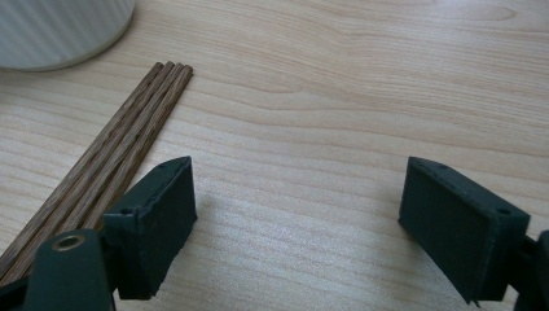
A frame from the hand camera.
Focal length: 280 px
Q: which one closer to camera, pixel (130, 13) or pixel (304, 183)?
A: pixel (304, 183)
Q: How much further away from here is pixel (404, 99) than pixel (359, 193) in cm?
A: approx. 2.3 centimeters
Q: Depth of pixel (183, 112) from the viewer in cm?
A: approx. 12.6 centimeters
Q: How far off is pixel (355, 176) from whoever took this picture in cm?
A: approx. 11.1 centimeters
